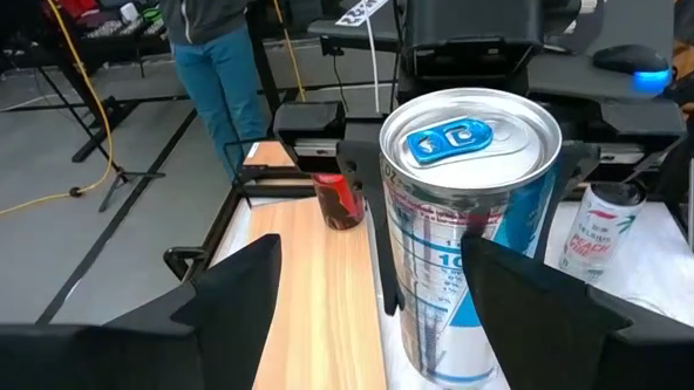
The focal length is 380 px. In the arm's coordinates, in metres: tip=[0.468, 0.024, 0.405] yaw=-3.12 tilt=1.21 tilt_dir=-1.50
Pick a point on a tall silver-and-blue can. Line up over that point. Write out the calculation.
Tall silver-and-blue can: pixel (464, 213)
Spot straight below the gripper: below the image
Offset right in the image ≈ 0.027 m
Offset up in the image ≈ 0.005 m
Image right, in the arm's axes = (cos(yaw), sin(yaw)) = (cos(-3.12), sin(-3.12)) = (-1.000, -0.022)
Image up, in the arm's axes = (-sin(yaw), cos(yaw)) = (0.022, -1.000)
Move = offset right × image right + offset up × image up = 0.027 × (-1.000, -0.022) + 0.005 × (0.022, -1.000) = (-0.027, -0.006) m
Goal = tip + move = (0.468, 0.024) + (-0.027, -0.006) = (0.441, 0.018) m
Distance to move = √((-0.027)² + (-0.006)²) = 0.028 m
Lined up to begin with (within 0.02 m)? 0.028 ≥ 0.02, so no
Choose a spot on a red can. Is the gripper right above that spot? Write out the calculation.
Red can: pixel (338, 198)
Spot straight below the gripper: below the image
Offset right in the image ≈ -0.051 m
Offset up in the image ≈ 0.320 m
Image right, in the arm's axes = (cos(yaw), sin(yaw)) = (cos(-3.12), sin(-3.12)) = (-1.000, -0.022)
Image up, in the arm's axes = (-sin(yaw), cos(yaw)) = (0.022, -1.000)
Move = offset right × image right + offset up × image up = -0.051 × (-1.000, -0.022) + 0.320 × (0.022, -1.000) = (0.058, -0.319) m
Goal = tip + move = (0.468, 0.024) + (0.058, -0.319) = (0.526, -0.295) m
Distance to move = √(0.058² + (-0.319)²) = 0.324 m
Lined up (within 0.02 m)? 0.324 ≥ 0.02, so no
